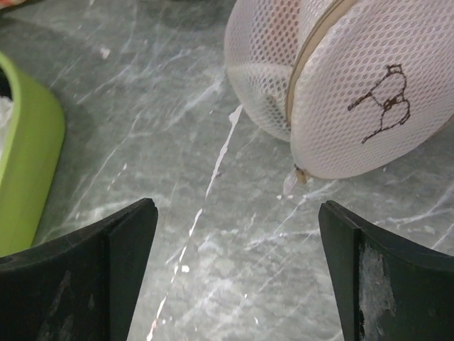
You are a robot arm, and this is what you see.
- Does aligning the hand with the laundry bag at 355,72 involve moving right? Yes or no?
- yes
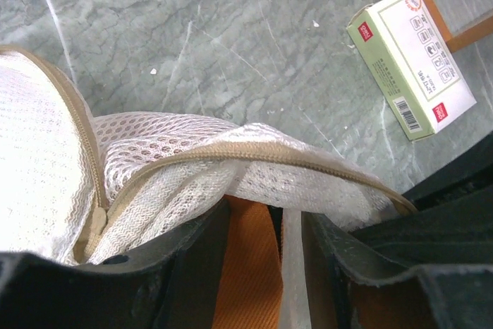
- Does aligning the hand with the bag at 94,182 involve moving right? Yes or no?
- no
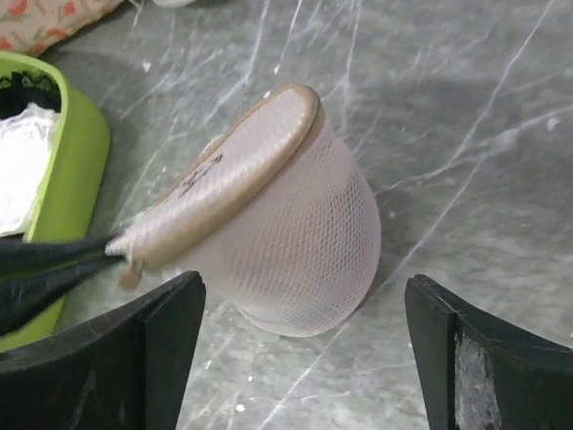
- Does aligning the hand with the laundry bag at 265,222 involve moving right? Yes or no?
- no
